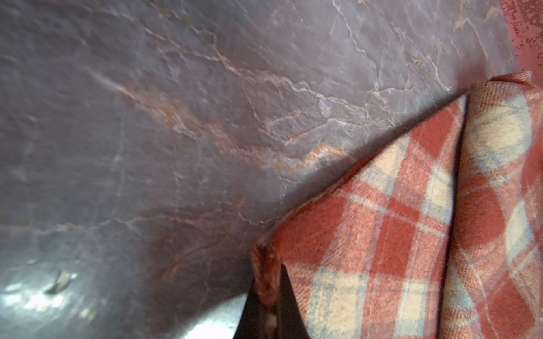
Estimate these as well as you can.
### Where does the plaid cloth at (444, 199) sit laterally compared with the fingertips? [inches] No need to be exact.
right 6 inches

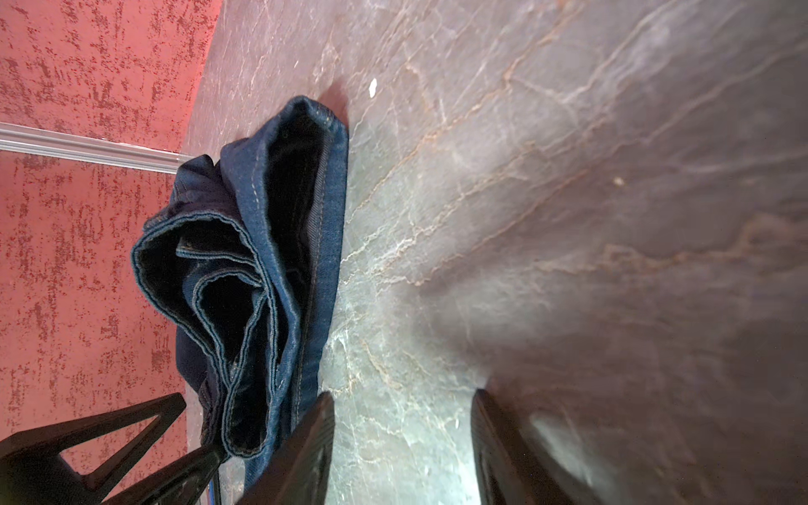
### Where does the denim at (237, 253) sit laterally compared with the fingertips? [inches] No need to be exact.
left 4 inches

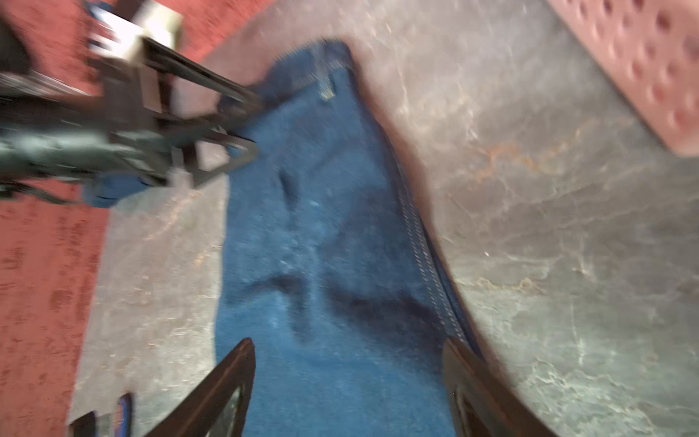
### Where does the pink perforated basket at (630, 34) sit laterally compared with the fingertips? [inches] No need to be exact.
right 5 inches

